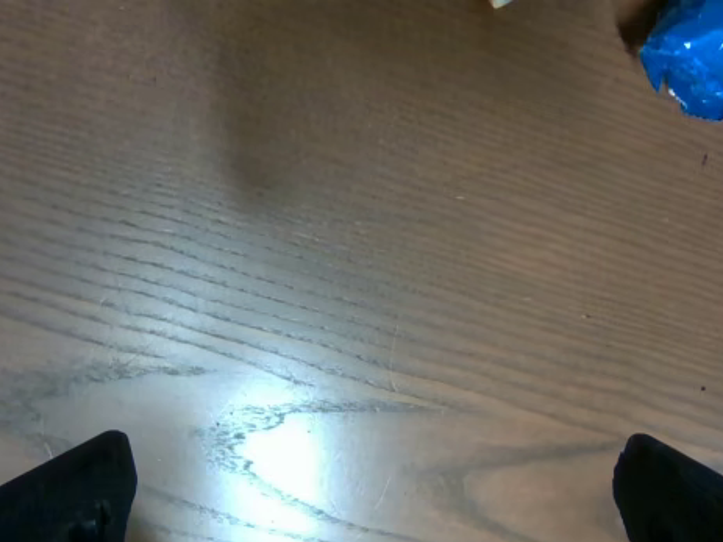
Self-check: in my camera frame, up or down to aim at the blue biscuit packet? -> up
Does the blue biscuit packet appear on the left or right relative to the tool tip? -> right
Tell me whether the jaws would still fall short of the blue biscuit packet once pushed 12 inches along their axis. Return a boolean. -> False
